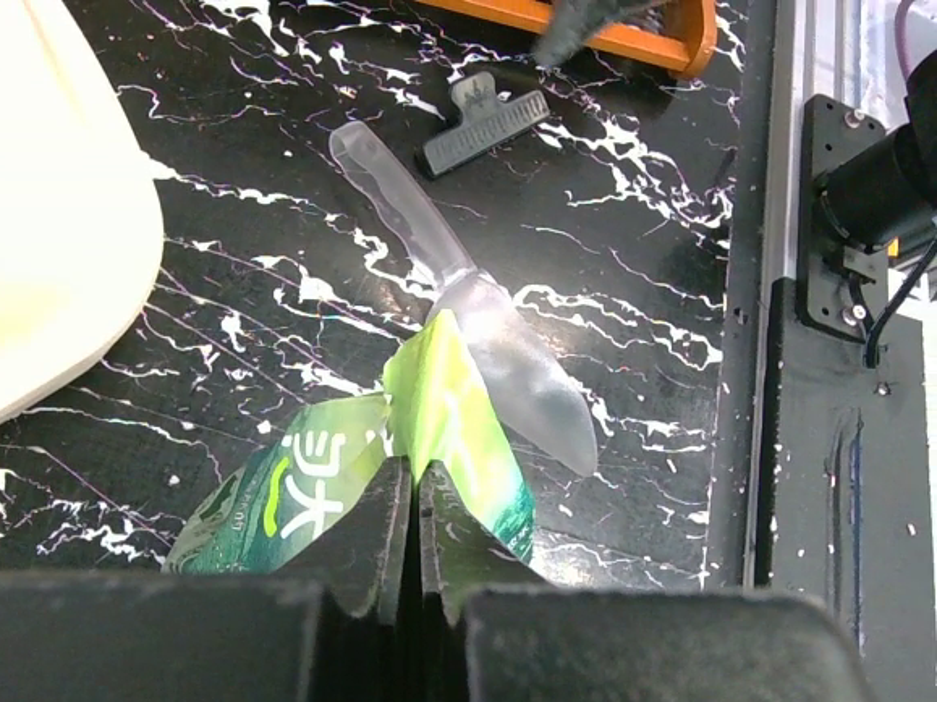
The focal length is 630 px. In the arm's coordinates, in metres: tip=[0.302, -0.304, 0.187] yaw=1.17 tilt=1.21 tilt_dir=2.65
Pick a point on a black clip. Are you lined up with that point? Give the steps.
Black clip: pixel (489, 122)
Spot straight below the gripper: (331, 544)
Error right in the picture ≈ 0.083 m
Error up in the picture ≈ 0.259 m
Picture right, in the arm's axes = (cos(yaw), sin(yaw)) = (cos(1.17), sin(1.17)) = (0.390, 0.921)
Picture up, in the arm's axes = (-sin(yaw), cos(yaw)) = (-0.921, 0.390)
Move = error right × picture right + error up × picture up = 0.083 × (0.390, 0.921) + 0.259 × (-0.921, 0.390) = (-0.206, 0.177) m
Target = tip + move = (0.302, -0.304) + (-0.206, 0.177) = (0.096, -0.127) m
Distance to move = √((-0.206)² + 0.177²) = 0.272 m
Lined up (within 0.02 m)? 0.272 ≥ 0.02, so no
